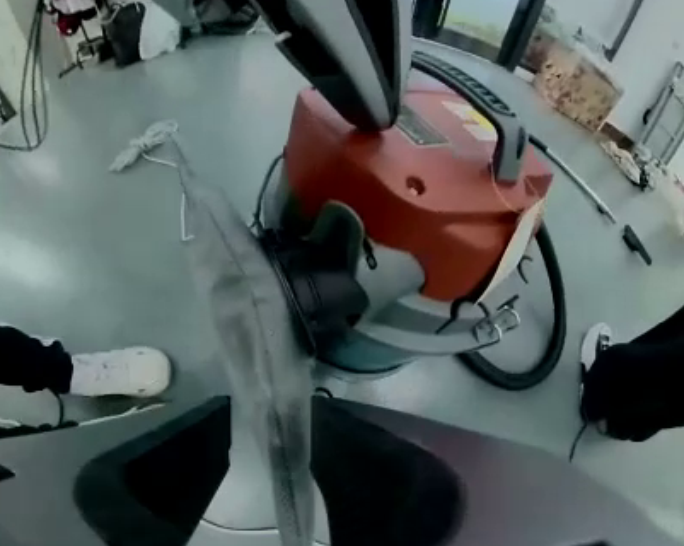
distant one of point (451, 393), point (422, 314) = point (451, 393)
lens-to-point (127, 99) distance = 83.3 centimetres
distance camera to point (446, 234) = 15.7 centimetres
larger camera distance point (55, 405) or point (422, 304) = point (55, 405)
Distance (point (422, 304), point (446, 234)) = 6.0 centimetres
